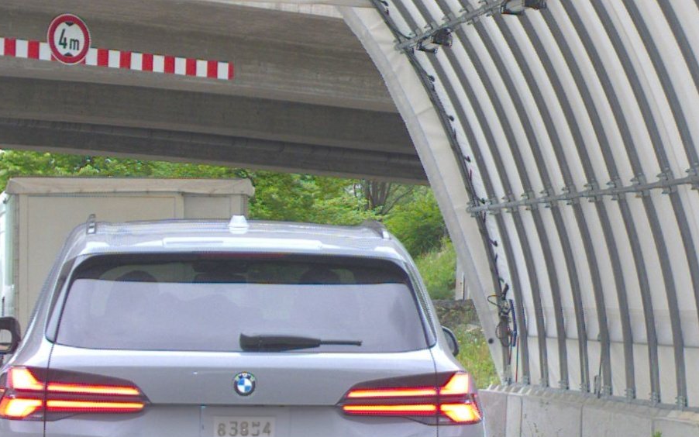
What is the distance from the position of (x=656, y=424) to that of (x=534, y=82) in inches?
149

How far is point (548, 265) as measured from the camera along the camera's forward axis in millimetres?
25711

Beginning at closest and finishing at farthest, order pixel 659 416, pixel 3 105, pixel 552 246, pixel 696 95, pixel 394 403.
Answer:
pixel 394 403, pixel 696 95, pixel 659 416, pixel 552 246, pixel 3 105

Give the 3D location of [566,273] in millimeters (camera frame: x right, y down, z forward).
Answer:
(2061, 521, 25115)

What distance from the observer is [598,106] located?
22.4 m

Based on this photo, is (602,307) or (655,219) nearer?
(655,219)

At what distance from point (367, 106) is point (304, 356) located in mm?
40016

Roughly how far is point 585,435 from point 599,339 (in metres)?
1.06

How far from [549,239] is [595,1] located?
4.73 metres

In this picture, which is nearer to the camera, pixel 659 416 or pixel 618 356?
pixel 659 416

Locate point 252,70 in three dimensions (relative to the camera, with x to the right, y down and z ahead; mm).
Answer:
(-1506, -2278, 41350)

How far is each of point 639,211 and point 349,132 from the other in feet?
88.2

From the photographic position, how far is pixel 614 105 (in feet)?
71.3

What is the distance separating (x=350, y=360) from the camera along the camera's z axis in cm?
916

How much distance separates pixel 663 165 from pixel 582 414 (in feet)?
11.1

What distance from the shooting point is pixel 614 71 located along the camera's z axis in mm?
21548

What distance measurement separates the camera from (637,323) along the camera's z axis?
911 inches

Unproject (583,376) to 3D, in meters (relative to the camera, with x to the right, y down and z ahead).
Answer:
(2.23, 1.49, 25.19)

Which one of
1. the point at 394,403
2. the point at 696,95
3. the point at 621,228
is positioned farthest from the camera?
the point at 621,228

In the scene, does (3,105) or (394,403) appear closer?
(394,403)

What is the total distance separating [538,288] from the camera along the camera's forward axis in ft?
85.6

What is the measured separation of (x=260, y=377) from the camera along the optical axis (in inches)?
351

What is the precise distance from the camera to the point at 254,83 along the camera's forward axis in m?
41.3
